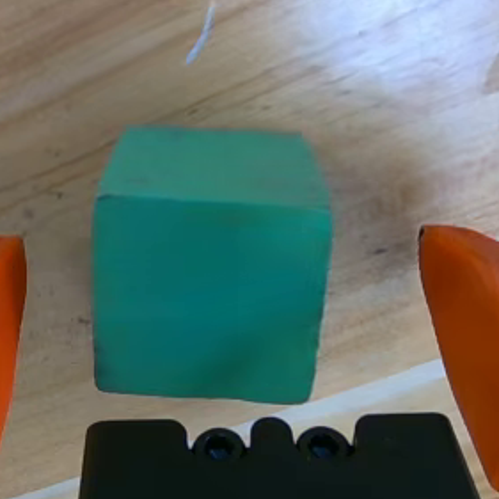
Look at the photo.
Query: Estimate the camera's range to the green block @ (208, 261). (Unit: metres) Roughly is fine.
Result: 0.12 metres
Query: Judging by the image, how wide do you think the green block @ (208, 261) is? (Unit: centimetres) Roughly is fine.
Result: 4 centimetres
